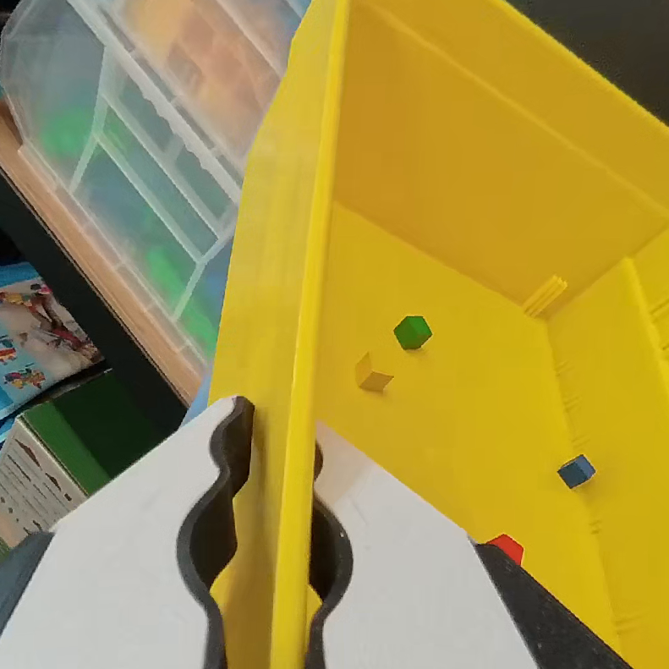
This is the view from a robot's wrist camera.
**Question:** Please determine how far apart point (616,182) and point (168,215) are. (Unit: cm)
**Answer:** 39.9 centimetres

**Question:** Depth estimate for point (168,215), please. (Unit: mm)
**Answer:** 628 millimetres

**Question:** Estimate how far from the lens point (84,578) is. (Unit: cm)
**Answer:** 8.0 centimetres

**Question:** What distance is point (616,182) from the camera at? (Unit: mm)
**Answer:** 343 millimetres

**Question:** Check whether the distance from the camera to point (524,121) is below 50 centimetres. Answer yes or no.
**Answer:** yes

